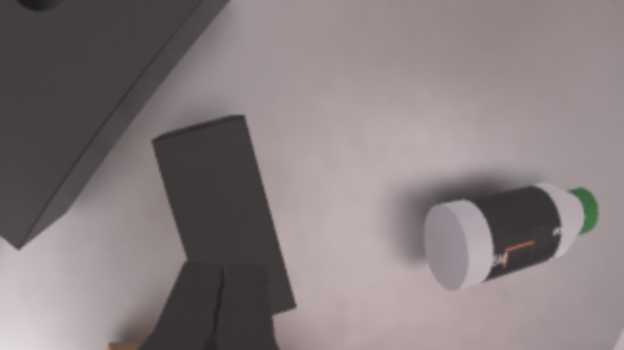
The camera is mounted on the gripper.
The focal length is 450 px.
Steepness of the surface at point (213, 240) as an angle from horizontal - 0 deg
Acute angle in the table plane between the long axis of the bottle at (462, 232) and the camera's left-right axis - 5 deg
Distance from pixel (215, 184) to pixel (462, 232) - 0.125 metres
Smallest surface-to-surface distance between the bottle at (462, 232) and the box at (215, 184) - 0.090 metres
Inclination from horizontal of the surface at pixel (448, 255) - 90 deg
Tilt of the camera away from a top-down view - 17 deg
